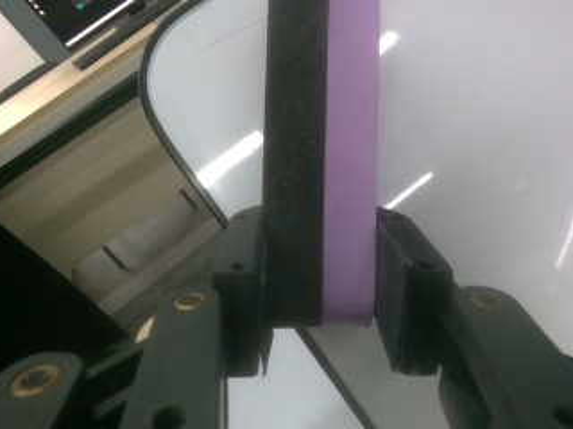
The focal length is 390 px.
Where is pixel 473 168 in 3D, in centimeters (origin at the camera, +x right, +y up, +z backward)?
(7.1, 1.7, -14.9)

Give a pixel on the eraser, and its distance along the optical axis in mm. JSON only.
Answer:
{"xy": [321, 161], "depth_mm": 93}

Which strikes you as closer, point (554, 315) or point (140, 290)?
point (554, 315)

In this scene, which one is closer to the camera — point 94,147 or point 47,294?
point 47,294

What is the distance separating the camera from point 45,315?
1.077 metres

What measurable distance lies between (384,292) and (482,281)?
8.3 centimetres

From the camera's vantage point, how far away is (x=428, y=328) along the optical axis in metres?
0.075

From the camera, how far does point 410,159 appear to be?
0.148 metres

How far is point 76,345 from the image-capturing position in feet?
3.834

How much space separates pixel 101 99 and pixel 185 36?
34.69 inches

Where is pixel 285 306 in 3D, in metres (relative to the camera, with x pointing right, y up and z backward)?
(0.000, -0.021, -0.090)

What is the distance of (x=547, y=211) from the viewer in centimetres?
15.0

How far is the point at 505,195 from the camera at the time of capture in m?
0.149

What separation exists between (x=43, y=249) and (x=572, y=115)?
1.511 m

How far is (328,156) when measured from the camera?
0.093 metres

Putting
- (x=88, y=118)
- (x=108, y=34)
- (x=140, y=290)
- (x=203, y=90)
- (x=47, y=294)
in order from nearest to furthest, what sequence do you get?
(x=203, y=90) < (x=88, y=118) < (x=47, y=294) < (x=108, y=34) < (x=140, y=290)

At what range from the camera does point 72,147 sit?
1.203m

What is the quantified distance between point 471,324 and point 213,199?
10.2cm
